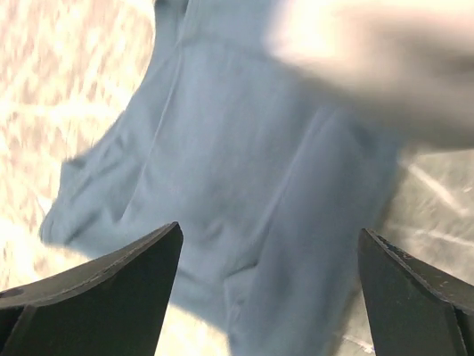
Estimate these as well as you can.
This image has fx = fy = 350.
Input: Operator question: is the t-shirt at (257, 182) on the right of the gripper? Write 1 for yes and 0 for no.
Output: 0
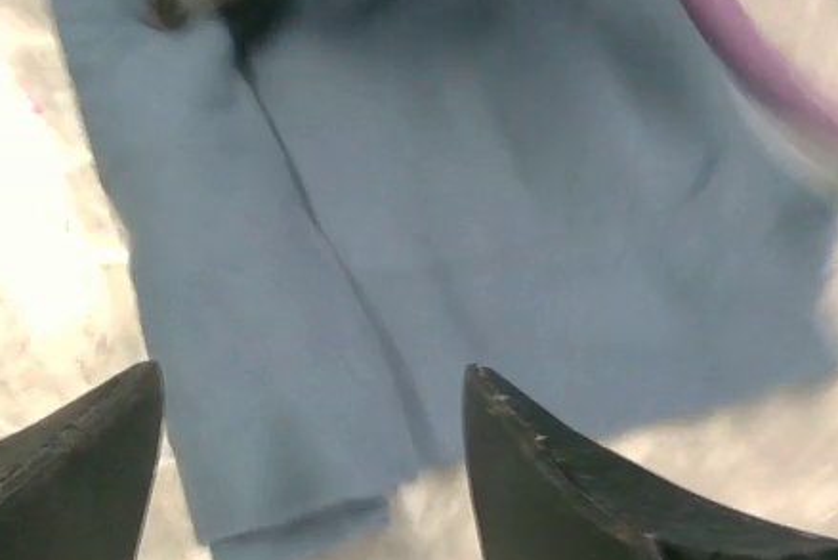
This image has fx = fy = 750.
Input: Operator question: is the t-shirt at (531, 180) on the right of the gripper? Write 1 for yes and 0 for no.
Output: 1
